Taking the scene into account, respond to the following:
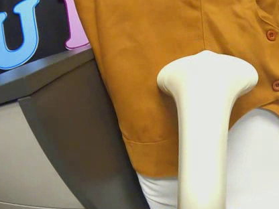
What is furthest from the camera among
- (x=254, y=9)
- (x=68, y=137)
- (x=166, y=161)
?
(x=166, y=161)

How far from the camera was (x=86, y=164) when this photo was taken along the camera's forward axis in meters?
0.235

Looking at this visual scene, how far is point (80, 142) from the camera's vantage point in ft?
0.750

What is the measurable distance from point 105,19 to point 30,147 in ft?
0.635

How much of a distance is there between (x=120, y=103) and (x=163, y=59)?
86mm

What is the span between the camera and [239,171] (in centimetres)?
31.6

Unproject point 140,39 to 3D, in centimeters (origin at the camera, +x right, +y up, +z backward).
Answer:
(-0.3, 9.5, -27.0)

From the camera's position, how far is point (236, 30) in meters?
0.253

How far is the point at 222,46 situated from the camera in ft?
0.863

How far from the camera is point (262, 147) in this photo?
29.9 cm

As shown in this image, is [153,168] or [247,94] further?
[153,168]

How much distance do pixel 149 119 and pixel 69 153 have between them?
4.92 inches

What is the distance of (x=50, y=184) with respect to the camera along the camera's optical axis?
21.1cm

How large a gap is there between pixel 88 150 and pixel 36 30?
789mm

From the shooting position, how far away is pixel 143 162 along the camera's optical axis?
31.8 centimetres

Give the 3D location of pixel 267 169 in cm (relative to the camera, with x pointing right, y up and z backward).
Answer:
(21.2, -12.8, -30.9)

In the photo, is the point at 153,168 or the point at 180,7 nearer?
the point at 180,7
